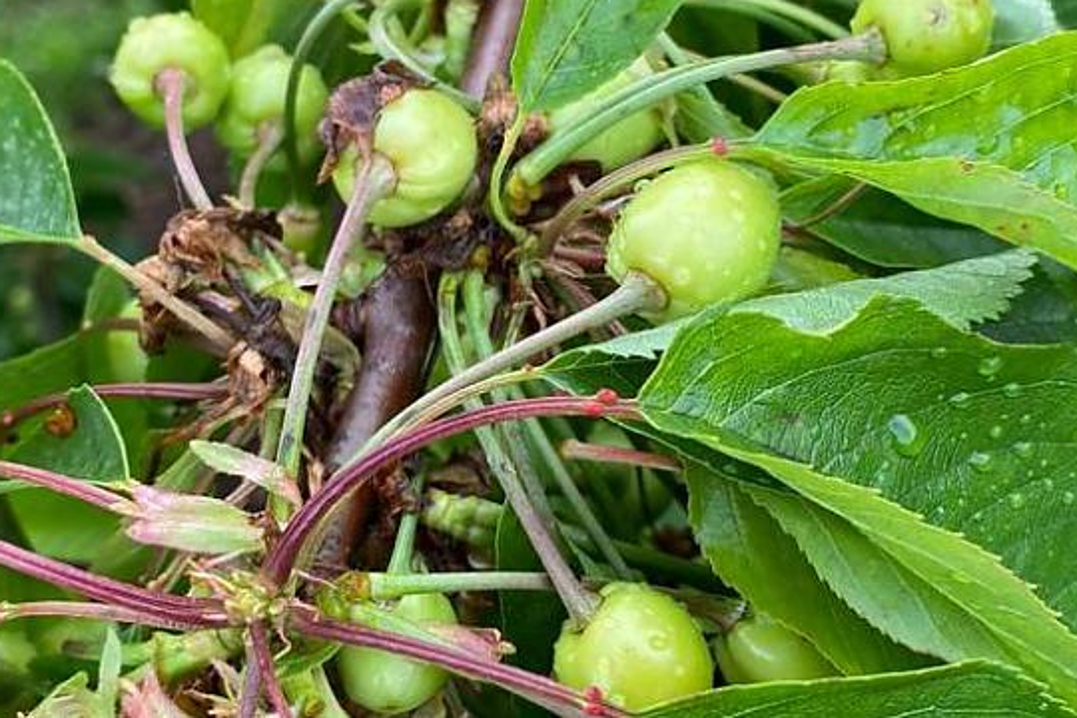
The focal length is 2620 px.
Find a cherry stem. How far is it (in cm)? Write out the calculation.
Position in the image: (413, 445)
Endpoints: (262, 569), (609, 393)
Size in the image = √((609 - 262)² + (569 - 393)²) = 389 px
Actual size ≈ 3.2 cm
Distance = focal length · actual size / size in the image = 2620 · 3.2 / 389 = 21.6 cm
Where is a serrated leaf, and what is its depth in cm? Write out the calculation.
Position in the image: (814, 314)
Endpoints: (547, 369), (1030, 270)
Size in the image = √((1030 - 547)² + (369 - 270)²) = 493 px
Actual size ≈ 4.2 cm
Distance = focal length · actual size / size in the image = 2620 · 4.2 / 493 = 22.3 cm
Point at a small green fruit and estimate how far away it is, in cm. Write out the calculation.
Position in the image: (699, 236)
Endpoints: (607, 260), (780, 214)
Size in the image = √((780 - 607)² + (260 - 214)²) = 179 px
Actual size ≈ 1.5 cm
Distance = focal length · actual size / size in the image = 2620 · 1.5 / 179 = 22.0 cm
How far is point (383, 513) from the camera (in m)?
0.235
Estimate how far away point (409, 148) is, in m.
0.230
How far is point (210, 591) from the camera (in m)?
0.215
